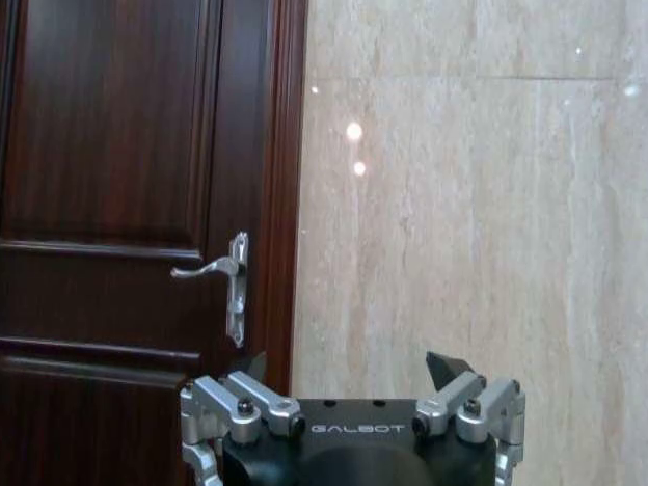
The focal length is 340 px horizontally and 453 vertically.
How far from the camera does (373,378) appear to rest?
18.01 inches

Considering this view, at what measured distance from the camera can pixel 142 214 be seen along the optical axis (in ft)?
2.050

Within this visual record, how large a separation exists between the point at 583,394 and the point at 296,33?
53.1 centimetres

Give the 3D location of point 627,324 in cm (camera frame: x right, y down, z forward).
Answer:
(39.0, 7.9, 42.4)

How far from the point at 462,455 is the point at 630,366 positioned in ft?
1.500

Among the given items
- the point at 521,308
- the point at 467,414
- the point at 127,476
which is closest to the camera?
the point at 467,414

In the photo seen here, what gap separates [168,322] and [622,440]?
26.88 inches

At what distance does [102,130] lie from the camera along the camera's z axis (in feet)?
2.133

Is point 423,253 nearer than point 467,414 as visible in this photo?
No

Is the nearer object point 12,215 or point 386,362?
point 386,362

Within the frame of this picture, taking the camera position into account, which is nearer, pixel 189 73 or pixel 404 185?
pixel 404 185

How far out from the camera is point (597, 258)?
17.12 inches

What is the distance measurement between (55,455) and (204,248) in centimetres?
39.0

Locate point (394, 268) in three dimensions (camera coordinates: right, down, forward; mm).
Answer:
(97, 26, 466)

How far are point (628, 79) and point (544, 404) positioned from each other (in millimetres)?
345

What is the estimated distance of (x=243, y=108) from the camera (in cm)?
61.5

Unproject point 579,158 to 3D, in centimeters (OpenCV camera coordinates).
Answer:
(34.5, -8.5, 44.7)

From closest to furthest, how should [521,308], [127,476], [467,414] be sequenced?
[467,414], [521,308], [127,476]

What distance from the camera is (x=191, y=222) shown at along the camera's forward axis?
0.611 meters

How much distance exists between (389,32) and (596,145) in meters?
0.304

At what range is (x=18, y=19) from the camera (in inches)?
27.29

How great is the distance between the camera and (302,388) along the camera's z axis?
18.44 inches

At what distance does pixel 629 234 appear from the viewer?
0.433 meters
